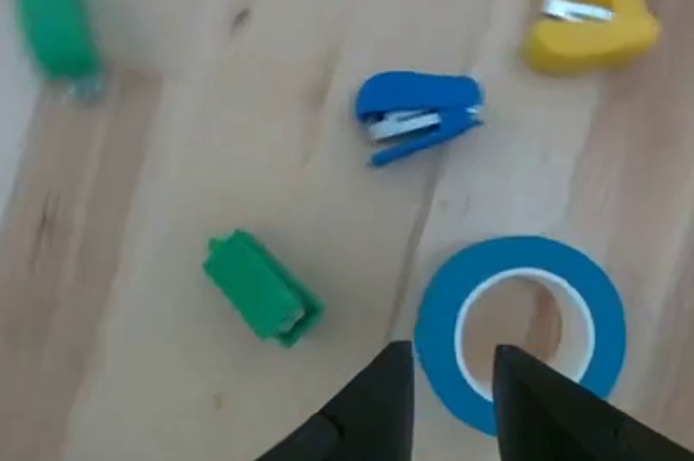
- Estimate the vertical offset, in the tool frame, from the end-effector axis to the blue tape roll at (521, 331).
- Down: 3.2 centimeters.
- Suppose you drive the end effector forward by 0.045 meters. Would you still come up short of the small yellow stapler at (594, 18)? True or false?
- True.
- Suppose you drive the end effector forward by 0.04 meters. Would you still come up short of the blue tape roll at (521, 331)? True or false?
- True.
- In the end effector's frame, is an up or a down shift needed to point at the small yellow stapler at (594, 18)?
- Up.
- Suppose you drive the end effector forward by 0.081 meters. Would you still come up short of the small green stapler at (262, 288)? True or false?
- False.
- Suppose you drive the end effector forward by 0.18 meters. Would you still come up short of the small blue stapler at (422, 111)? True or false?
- False.
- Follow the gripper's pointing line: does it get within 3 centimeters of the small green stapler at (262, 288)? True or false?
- False.
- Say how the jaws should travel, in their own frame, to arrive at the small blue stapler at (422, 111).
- Left: 0.5 centimeters, then up: 4.1 centimeters, then forward: 8.7 centimeters.
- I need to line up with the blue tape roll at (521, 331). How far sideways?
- Right: 3.0 centimeters.
